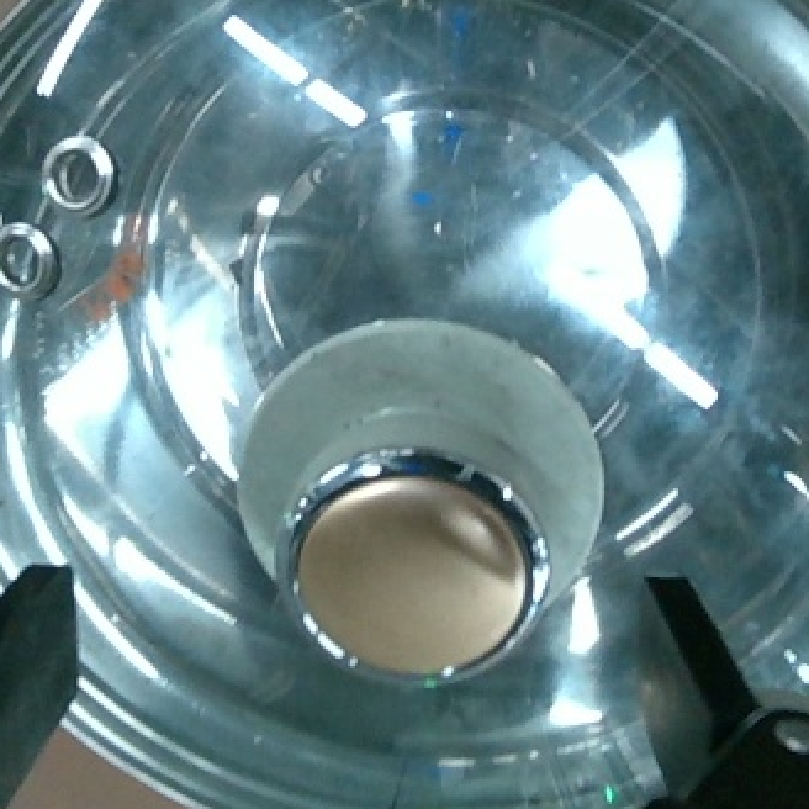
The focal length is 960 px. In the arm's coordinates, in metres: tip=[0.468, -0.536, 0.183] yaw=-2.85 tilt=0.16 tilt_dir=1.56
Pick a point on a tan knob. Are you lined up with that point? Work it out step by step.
Tan knob: at (415, 558)
Where the gripper would land: (359, 626)
Gap right in the image: about 0.011 m
Gap up in the image: about 0.019 m
Image right, in the arm's axes = (cos(yaw), sin(yaw)) = (cos(-2.85), sin(-2.85)) = (-0.958, -0.287)
Image up, in the arm's axes = (-sin(yaw), cos(yaw)) = (0.287, -0.958)
Move = gap right * image right + gap up * image up = 0.011 * (-0.958, -0.287) + 0.019 * (0.287, -0.958) = (-0.005, -0.021) m
Goal = tip + move = (0.468, -0.536) + (-0.005, -0.021) = (0.463, -0.557) m
Length of the move = sqrt((-0.005)^2 + (-0.021)^2) = 0.022 m
Lined up (within 0.02 m)? 0.022 >= 0.02, so no
